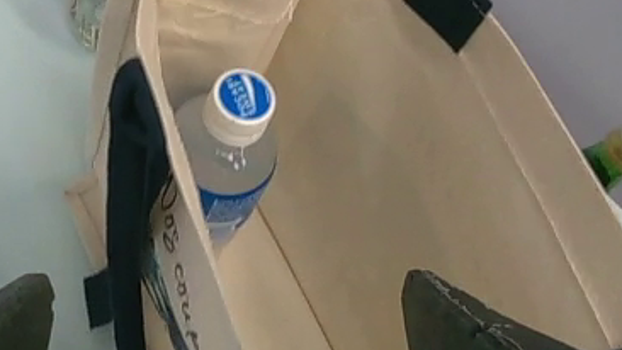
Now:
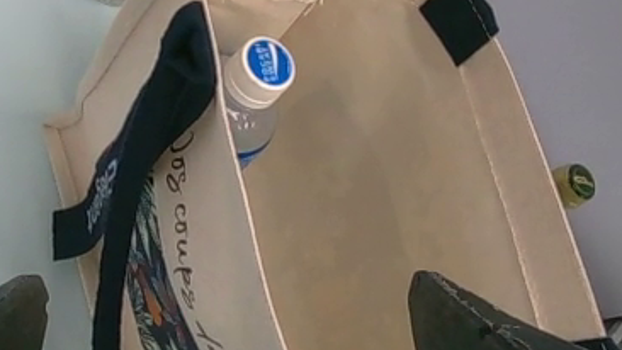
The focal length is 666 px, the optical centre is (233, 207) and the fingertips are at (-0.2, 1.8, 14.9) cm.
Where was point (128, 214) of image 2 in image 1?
[127, 285]
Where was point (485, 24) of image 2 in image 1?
[475, 2]
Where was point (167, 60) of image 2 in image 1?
[119, 124]
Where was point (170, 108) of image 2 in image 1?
[140, 169]
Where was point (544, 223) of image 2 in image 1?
[585, 209]
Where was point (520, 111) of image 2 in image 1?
[534, 89]
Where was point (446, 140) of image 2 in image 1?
[462, 133]
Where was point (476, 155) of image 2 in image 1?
[497, 145]
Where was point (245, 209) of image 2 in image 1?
[213, 268]
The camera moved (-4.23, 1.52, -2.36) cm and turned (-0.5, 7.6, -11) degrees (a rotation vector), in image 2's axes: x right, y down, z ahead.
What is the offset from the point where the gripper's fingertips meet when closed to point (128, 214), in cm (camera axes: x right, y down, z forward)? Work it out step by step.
In image 1: (127, 285)
Lens distortion: small
Without the rotation = (127, 285) rotated by (0.5, -7.6, 11) degrees = (22, 251)
Parallax in x = 22 - 128 = -106 px
Pixels from centre = 22 - 233 = -211 px
Depth = (focal length × move right - pixels from centre × move ahead) / parallax = (666 × (-4.23) - (-211) × (-2.36)) / (-106) = (-2817.18 - 497.96) / (-106) = -3315.14 / (-106) = 31.3 cm
Right of the camera = (x - centre x) × depth / focal length = (128 - 233) × 31.3 / 666 = -4.9 cm
Down from the camera = (y - centre y) × depth / focal length = (214 - 207) × 31.3 / 666 = 0.3 cm
Offset = (right, down, depth) - fingertips = (-4.9, 0.3, 31.3) - (-0.2, 1.8, 14.9) = (-4.7, -1.5, 16.4) cm
Between the fingers? no
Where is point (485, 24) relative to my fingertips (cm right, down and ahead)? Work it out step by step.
In image 1: (475, 2)
Lens distortion: small
Without the rotation = (475, 2) rotated by (0.5, -7.6, 11) degrees = (413, 44)
Parallax in x = 413 - 485 = -72 px
Pixels from centre = 413 - 233 = 180 px
Depth = (focal length × move right - pixels from centre × move ahead) / parallax = (666 × (-4.23) - 180 × (-2.36)) / (-72) = (-2817.18 - (-424.8)) / (-72) = -2392.38 / (-72) = 33.2 cm
Right of the camera = (x - centre x) × depth / focal length = (485 - 233) × 33.2 / 666 = 12.6 cm
Down from the camera = (y - centre y) × depth / focal length = (24 - 207) × 33.2 / 666 = -9.1 cm
Offset = (right, down, depth) - fingertips = (12.6, -9.1, 33.2) - (-0.2, 1.8, 14.9) = (12.8, -10.9, 18.3) cm
Between the fingers? no
